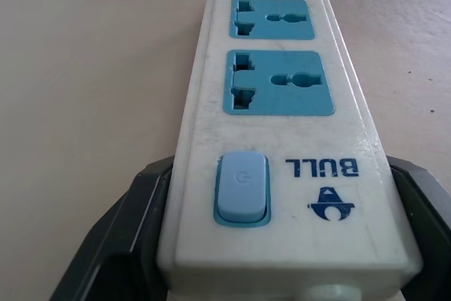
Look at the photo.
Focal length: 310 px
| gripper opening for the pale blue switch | 1.3 centimeters. |
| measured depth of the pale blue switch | 7.2 centimeters. |
